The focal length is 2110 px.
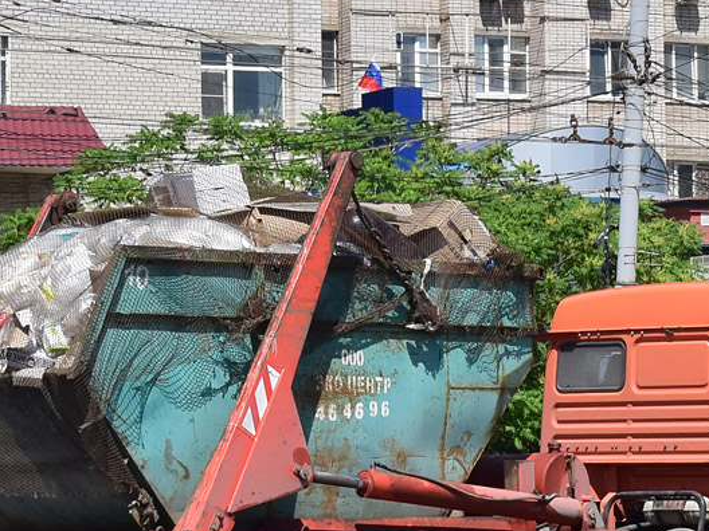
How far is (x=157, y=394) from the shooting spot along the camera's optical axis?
935 centimetres

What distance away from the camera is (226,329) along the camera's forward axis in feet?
31.5

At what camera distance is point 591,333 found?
12.7 metres

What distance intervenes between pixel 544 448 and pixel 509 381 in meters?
1.66

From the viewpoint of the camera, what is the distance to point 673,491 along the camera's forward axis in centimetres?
1206

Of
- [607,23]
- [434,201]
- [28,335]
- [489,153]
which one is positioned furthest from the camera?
[607,23]

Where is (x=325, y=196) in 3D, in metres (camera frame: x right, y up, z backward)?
(-0.14, 0.32, -9.97)

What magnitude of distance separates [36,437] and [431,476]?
82.2 inches

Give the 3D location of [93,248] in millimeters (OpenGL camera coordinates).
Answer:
(-1182, 74, -9634)

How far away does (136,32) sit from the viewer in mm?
41205

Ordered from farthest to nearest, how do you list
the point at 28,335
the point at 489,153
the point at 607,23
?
the point at 607,23
the point at 489,153
the point at 28,335

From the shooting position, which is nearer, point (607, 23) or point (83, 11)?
point (83, 11)

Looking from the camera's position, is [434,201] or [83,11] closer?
[434,201]

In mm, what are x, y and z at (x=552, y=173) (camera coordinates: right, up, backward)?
(4804, 2231, -51219)

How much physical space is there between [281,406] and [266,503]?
0.45 meters

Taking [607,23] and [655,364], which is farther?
[607,23]

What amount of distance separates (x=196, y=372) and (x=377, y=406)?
1.18 meters

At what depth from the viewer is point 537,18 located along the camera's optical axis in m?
56.3

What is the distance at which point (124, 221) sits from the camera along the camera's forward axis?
32.6ft

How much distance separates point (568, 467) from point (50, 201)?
303 cm

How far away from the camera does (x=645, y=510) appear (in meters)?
12.1

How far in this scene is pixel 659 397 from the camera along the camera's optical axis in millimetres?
12235

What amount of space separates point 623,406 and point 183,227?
3655 millimetres
